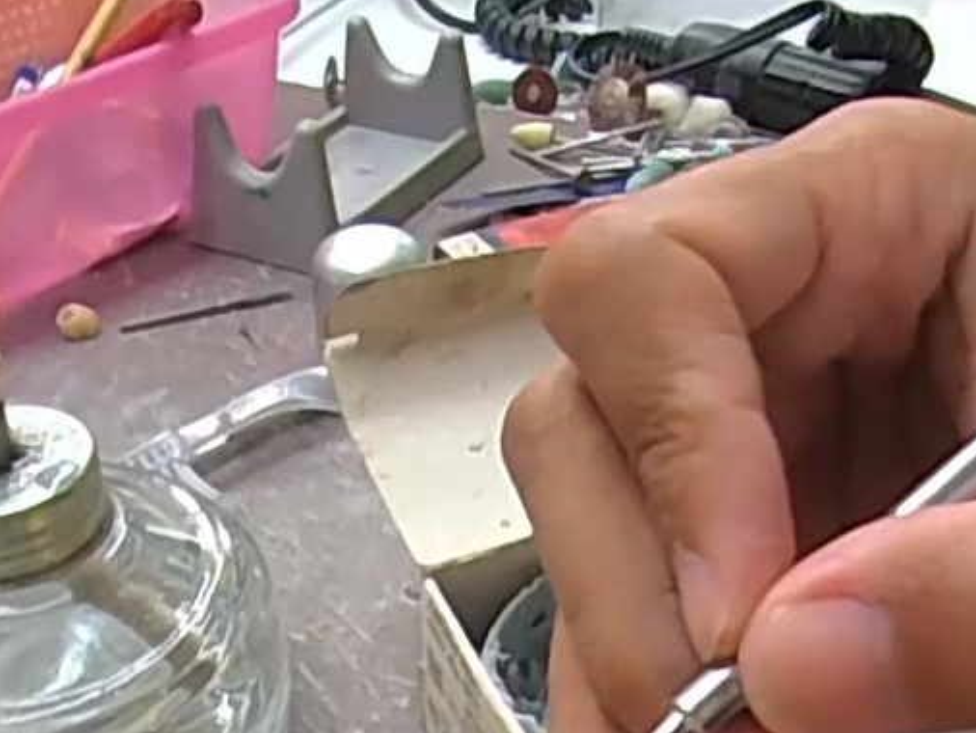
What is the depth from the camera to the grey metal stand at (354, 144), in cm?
38.9
